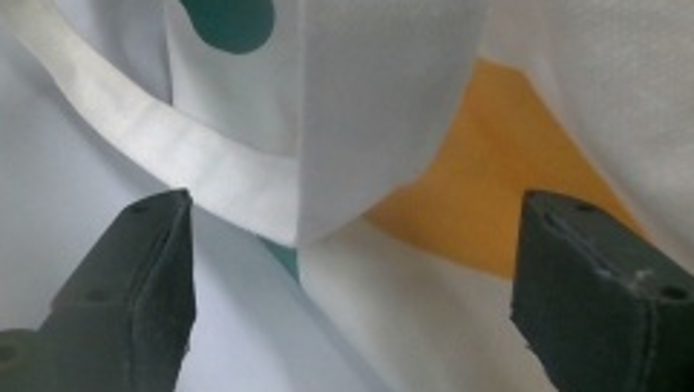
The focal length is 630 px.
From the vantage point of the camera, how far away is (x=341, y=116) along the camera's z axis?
0.084 metres

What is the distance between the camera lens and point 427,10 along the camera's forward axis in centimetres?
7.4

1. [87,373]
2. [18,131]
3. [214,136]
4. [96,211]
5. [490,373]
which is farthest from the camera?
[18,131]

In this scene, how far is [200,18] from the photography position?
0.722 ft

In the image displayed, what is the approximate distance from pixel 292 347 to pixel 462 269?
54mm

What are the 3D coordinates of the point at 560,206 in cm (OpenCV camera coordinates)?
(3.2, 0.2, 9.7)

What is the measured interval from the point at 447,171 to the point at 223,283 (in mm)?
78

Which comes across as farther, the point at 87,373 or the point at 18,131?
the point at 18,131

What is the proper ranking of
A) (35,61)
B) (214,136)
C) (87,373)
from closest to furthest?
(87,373) → (214,136) → (35,61)

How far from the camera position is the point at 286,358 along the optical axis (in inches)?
7.08

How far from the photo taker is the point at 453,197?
0.178m

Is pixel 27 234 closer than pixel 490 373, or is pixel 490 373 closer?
pixel 490 373

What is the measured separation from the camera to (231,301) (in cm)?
19.3

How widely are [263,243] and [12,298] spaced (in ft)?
0.285

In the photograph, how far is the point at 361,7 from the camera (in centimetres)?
7.2

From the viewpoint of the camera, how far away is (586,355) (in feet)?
0.275

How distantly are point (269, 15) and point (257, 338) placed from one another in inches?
4.11

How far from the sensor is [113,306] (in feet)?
0.227

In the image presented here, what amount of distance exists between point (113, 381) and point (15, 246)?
172mm

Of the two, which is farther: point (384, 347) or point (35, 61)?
point (35, 61)

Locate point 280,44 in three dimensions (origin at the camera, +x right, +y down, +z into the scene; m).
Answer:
(-0.022, -0.051, 0.208)

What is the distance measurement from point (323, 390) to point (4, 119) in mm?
185

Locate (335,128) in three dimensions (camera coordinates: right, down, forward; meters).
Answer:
(-0.002, -0.009, 0.085)
